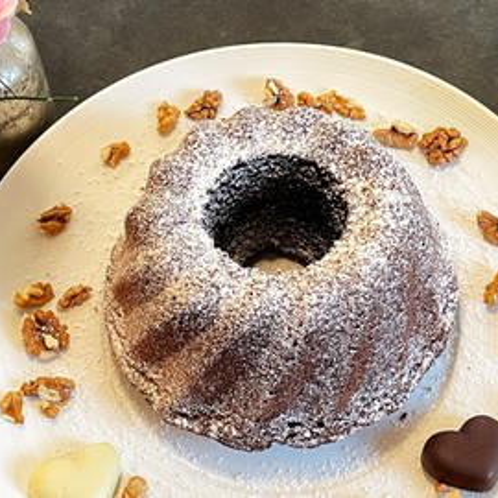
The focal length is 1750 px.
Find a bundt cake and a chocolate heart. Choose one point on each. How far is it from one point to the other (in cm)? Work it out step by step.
Bundt cake: pixel (286, 318), depth ≈ 83.8 cm
Chocolate heart: pixel (467, 454), depth ≈ 84.5 cm
Gap across the image ≈ 11.0 cm
Depth gap = 84.5 - 83.8 = 0.7 cm
Distance = √(gap across the image² + depth gap²) = √(11.0² + 0.7²) = 11.0 cm
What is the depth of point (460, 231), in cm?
92.8
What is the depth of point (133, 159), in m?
0.951
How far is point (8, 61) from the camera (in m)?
0.919
